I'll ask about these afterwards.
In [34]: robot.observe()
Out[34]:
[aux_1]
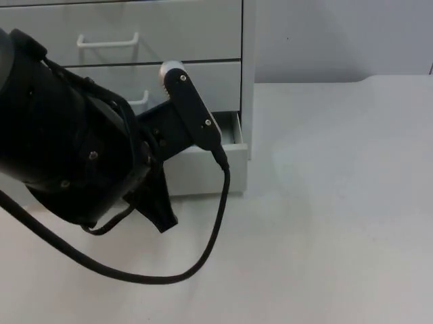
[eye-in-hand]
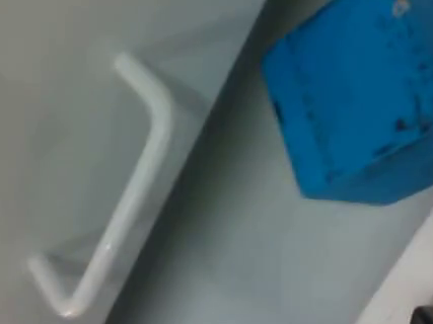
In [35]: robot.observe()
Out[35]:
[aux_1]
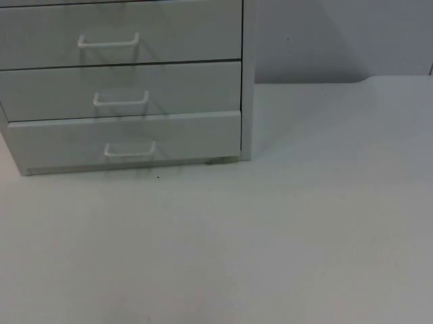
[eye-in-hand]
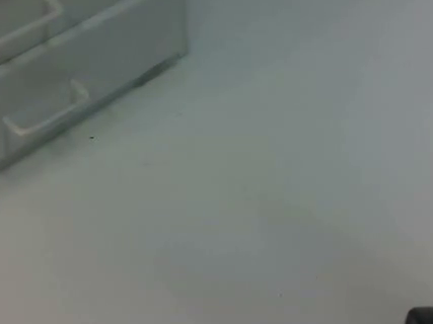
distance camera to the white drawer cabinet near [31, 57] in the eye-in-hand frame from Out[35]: 19 inches
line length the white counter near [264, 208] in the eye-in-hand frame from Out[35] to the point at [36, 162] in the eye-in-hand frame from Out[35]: 8 inches
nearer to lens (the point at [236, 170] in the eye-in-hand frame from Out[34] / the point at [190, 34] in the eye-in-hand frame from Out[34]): the point at [190, 34] in the eye-in-hand frame from Out[34]
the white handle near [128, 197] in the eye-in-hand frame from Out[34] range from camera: 6 inches
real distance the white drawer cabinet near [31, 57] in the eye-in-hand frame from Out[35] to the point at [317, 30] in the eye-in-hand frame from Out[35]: 12 inches
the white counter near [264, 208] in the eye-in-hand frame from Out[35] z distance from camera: 19 inches
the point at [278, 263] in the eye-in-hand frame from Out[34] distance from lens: 10 inches
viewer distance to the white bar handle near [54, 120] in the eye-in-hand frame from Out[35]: 20 inches
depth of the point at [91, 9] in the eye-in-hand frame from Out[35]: 20 inches
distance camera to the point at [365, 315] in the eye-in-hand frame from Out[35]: 17 inches
